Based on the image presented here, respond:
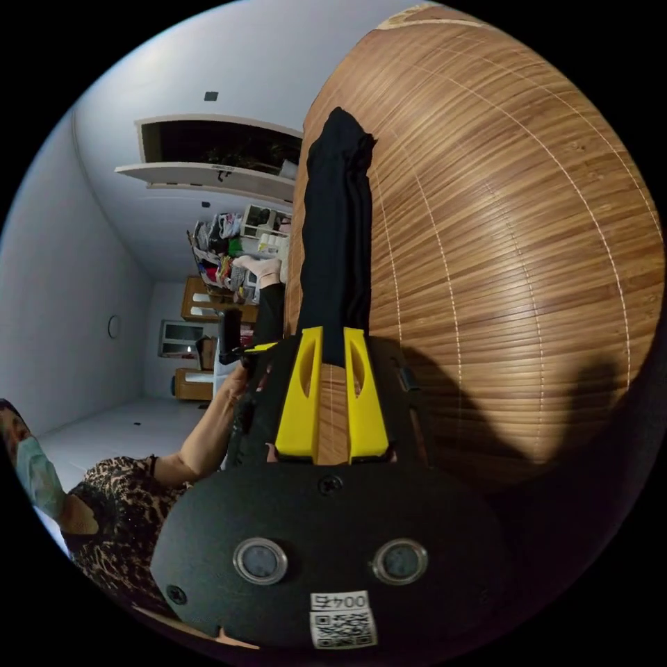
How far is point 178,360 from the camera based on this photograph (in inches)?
139.54

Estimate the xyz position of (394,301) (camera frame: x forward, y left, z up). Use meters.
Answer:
(0.185, -0.059, 0.037)

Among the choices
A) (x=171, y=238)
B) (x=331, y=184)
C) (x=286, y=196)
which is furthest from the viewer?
(x=171, y=238)

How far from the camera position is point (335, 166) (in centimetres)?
27.0

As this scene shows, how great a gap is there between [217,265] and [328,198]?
108.44 inches

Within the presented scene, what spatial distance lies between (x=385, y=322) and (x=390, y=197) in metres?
0.150

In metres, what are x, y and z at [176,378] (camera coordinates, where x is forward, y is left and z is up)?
(3.142, 3.233, -0.804)

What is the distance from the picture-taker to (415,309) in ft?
0.534

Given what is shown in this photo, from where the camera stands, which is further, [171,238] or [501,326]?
[171,238]

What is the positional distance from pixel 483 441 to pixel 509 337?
0.240 ft

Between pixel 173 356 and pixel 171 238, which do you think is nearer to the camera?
pixel 171 238

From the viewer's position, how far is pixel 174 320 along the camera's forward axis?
11.795ft

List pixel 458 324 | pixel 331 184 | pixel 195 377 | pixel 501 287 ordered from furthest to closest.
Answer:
pixel 195 377 → pixel 331 184 → pixel 458 324 → pixel 501 287

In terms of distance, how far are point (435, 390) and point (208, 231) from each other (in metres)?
2.855

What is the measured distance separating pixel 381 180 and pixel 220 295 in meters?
4.308

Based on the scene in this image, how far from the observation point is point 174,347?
140.86 inches

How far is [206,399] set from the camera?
331.5 cm

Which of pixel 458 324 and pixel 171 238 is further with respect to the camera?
pixel 171 238

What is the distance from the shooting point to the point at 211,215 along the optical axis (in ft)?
6.441

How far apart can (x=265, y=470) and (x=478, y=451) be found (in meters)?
0.141

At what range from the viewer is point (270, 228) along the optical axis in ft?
6.602

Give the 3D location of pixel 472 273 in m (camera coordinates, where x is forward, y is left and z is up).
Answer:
(0.116, -0.100, 0.047)

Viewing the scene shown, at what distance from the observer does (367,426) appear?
67mm
